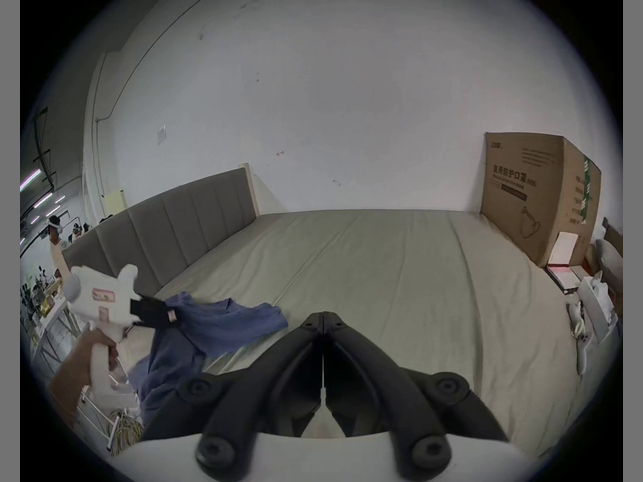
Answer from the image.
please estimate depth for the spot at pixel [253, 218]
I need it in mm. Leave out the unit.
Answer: 1122
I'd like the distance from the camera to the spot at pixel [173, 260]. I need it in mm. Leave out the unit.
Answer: 587
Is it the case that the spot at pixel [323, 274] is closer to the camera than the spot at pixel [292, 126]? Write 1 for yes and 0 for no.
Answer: 1
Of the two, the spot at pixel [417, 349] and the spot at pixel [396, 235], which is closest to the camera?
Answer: spot at pixel [417, 349]
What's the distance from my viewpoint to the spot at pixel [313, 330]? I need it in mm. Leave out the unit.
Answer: 87
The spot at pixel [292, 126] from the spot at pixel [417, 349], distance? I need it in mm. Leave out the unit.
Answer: 1127
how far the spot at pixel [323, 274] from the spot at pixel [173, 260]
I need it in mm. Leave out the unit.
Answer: 640
